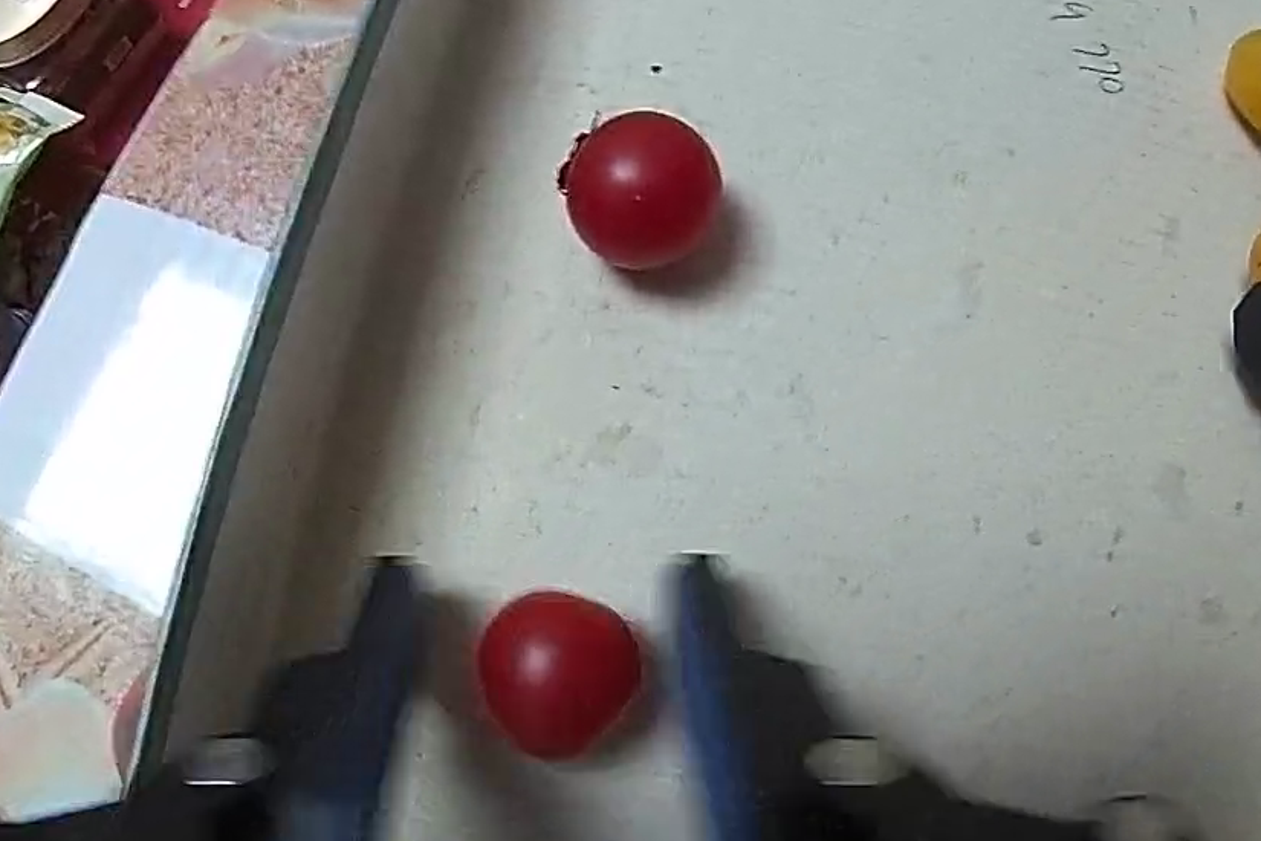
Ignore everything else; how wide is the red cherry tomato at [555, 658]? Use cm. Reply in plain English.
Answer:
It measures about 2.0 cm.
